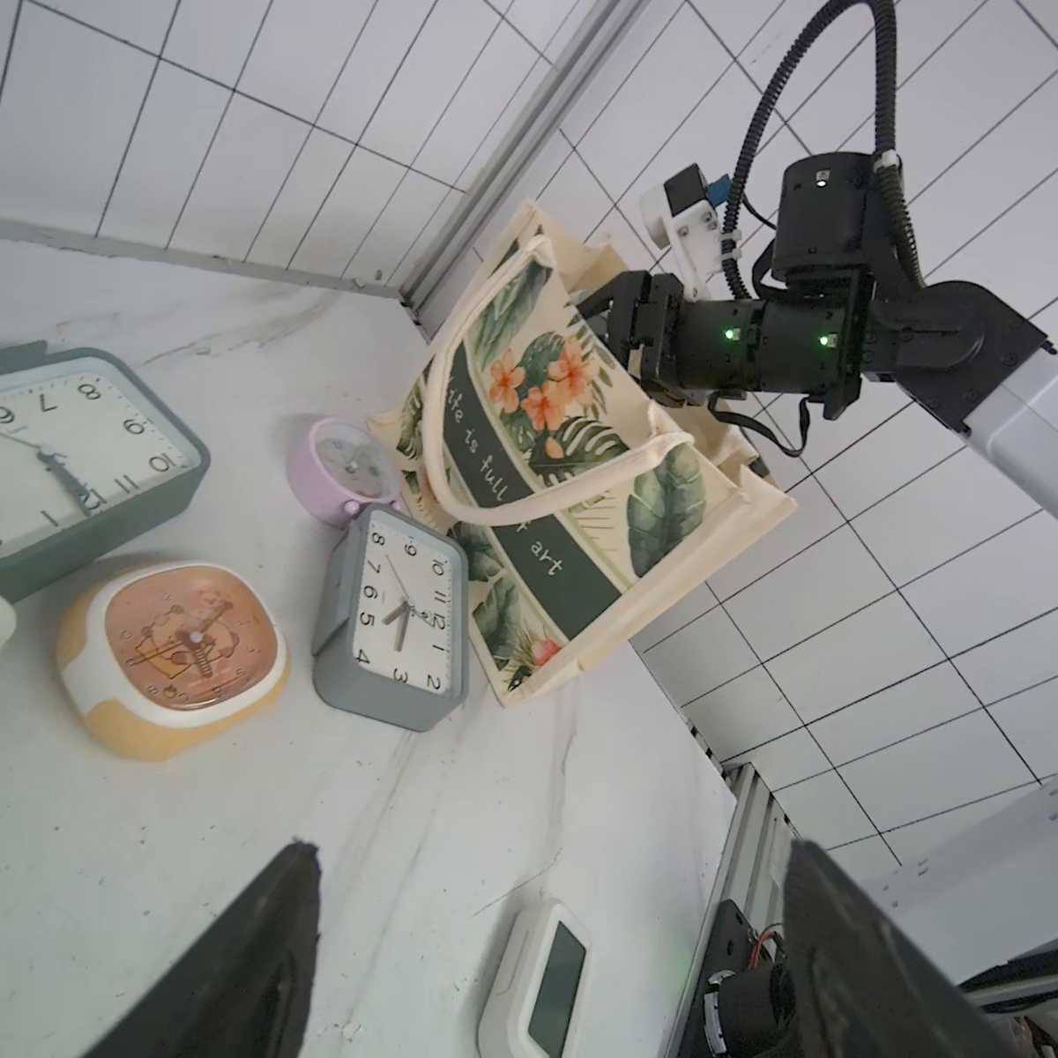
<question>Give three numbers, x, y, z, in mm: the position of the grey square analogue alarm clock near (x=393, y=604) relative to the camera, with axes x right, y down, z forward.</question>
<answer>(-103, 49, 425)</answer>
